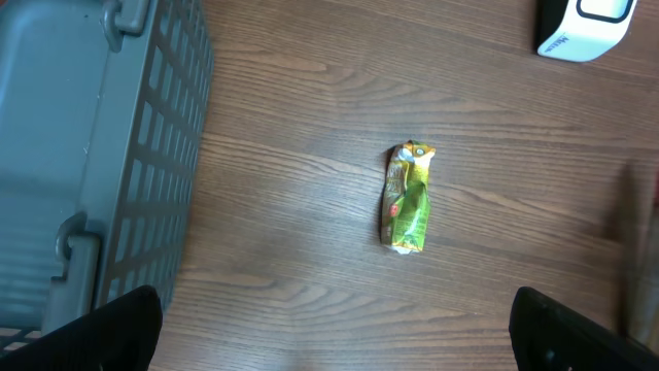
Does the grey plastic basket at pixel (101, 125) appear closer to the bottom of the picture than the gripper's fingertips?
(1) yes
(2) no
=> (2)
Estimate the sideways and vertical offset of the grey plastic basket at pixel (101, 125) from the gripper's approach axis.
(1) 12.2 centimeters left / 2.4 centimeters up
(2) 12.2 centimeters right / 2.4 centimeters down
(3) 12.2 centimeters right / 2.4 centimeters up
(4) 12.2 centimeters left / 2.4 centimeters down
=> (1)
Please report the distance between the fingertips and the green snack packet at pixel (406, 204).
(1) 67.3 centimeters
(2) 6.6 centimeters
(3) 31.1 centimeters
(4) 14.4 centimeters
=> (3)
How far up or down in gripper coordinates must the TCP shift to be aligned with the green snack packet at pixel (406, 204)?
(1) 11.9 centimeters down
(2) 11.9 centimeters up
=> (1)
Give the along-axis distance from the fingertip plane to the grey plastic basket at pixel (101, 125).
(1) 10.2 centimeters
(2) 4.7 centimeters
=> (1)
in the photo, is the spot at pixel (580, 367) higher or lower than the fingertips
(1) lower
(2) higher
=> (1)
